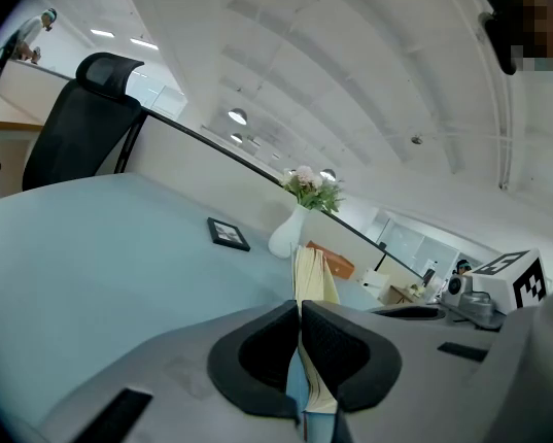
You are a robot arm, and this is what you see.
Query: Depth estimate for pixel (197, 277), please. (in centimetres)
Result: 25.4 centimetres.
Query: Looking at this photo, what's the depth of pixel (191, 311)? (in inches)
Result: 7.3 inches.
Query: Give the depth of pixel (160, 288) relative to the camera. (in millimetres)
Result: 188 millimetres.
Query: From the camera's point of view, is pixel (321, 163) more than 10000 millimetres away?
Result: No.
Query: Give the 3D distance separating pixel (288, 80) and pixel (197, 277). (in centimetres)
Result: 441.8 centimetres.
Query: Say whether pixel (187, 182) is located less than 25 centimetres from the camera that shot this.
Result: No.
